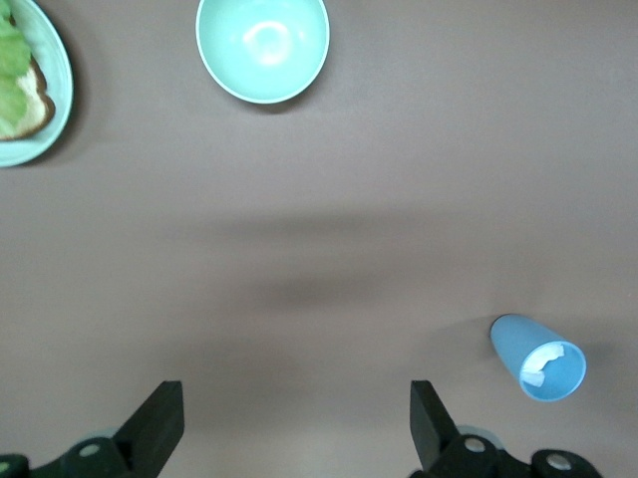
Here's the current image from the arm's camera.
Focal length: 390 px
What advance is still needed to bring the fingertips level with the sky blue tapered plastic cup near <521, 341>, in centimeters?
30.3 centimeters
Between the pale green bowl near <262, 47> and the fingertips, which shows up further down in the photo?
the fingertips
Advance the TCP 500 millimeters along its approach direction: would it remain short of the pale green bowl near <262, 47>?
no
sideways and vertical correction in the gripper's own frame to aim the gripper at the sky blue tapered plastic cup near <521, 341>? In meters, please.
0.256 meters right, 0.085 meters down
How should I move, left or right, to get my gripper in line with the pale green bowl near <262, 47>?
left
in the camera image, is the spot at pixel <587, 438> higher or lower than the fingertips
lower
